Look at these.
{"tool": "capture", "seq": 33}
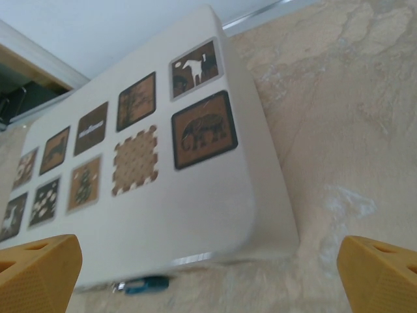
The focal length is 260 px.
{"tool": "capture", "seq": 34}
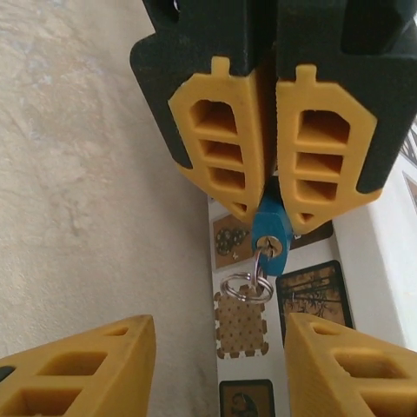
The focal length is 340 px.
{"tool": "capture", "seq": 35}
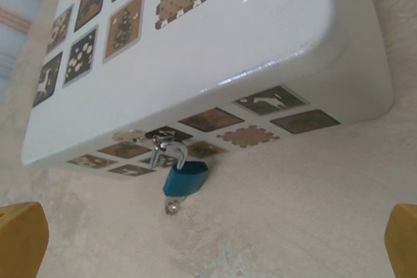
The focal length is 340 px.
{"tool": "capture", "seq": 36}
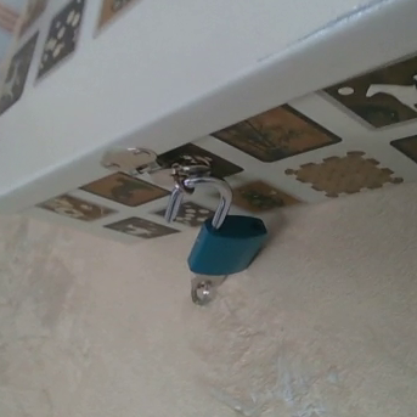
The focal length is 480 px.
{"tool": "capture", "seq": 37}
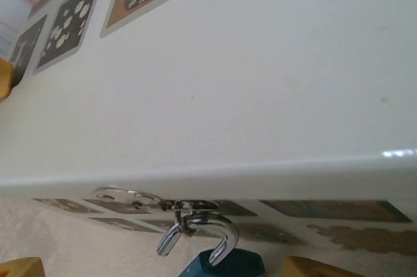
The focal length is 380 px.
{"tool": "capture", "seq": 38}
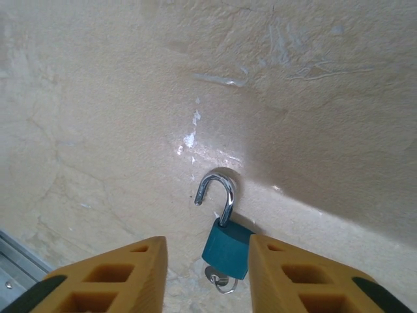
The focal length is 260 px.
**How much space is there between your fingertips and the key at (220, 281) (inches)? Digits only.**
2.5

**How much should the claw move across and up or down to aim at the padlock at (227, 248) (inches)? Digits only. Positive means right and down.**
[0.4, 0.9]

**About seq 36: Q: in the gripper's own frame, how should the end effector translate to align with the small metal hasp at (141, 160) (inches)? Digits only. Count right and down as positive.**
[-0.8, -0.4]

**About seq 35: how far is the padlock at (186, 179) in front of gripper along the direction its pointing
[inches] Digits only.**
4.0

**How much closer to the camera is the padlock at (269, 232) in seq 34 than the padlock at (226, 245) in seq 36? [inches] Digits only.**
3.0

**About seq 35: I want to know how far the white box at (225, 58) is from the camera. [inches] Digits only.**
5.3

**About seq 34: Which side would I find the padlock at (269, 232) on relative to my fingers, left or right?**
right

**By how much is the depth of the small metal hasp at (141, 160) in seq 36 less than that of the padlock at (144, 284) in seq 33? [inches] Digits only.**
1.6

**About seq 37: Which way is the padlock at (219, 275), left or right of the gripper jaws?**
right

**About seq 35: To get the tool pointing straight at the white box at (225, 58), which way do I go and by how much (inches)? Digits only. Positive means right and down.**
[0.1, -1.0]

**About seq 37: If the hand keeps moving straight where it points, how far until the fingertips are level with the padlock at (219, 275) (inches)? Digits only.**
0.9

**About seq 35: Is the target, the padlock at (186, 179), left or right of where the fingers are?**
left

